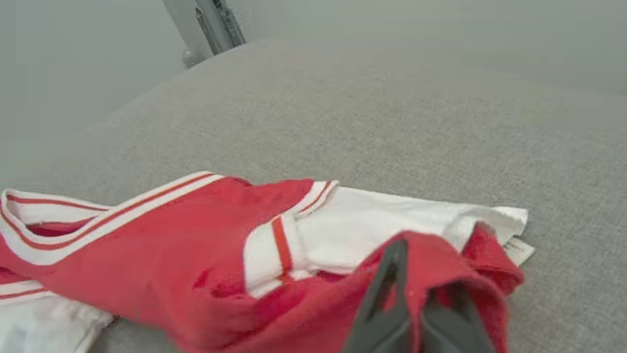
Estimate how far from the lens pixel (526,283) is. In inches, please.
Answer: around 8 inches
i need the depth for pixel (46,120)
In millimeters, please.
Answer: around 893 millimeters
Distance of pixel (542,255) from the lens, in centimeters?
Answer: around 21 centimeters
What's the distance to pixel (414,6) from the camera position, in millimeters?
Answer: around 777 millimeters
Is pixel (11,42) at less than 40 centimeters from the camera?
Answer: no
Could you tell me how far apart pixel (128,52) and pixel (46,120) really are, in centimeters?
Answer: around 19 centimeters
